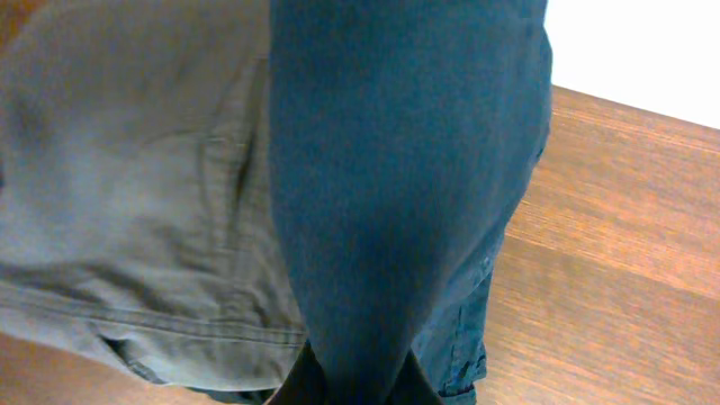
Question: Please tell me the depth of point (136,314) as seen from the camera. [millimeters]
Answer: 251

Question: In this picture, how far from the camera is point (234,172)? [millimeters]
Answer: 263

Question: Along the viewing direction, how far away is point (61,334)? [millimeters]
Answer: 247

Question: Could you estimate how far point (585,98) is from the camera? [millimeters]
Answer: 336

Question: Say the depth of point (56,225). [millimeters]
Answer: 262

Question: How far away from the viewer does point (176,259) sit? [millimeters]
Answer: 263

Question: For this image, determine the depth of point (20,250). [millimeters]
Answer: 261

